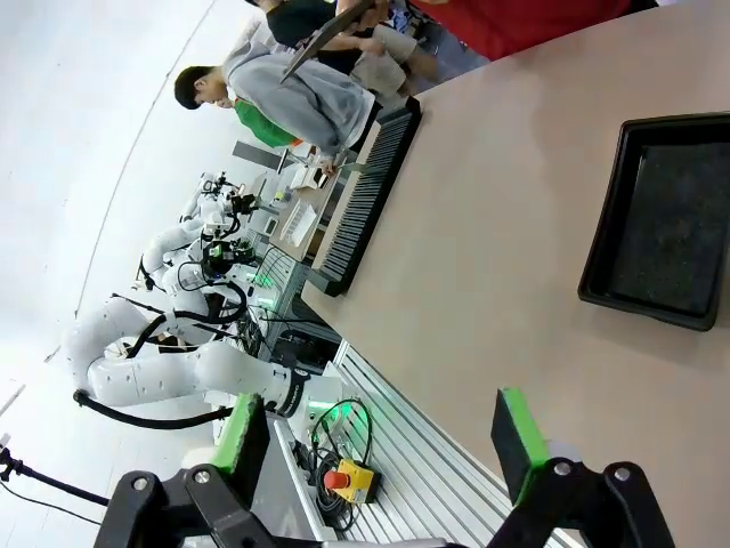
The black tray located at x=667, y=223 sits 11.2 inches from the camera.
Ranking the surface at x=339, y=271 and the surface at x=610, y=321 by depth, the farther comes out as the surface at x=339, y=271.
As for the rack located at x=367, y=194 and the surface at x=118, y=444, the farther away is the surface at x=118, y=444.
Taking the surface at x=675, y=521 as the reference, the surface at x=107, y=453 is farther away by 109.8 inches.
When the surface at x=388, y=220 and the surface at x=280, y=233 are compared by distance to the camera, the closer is the surface at x=388, y=220.
